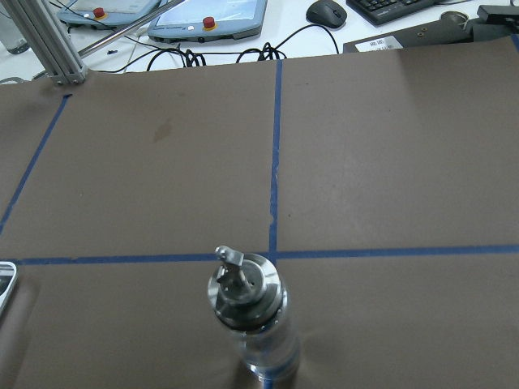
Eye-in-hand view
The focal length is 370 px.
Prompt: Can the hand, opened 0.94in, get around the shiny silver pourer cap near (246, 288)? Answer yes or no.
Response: No.

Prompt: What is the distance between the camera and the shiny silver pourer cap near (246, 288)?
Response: 25.5cm.

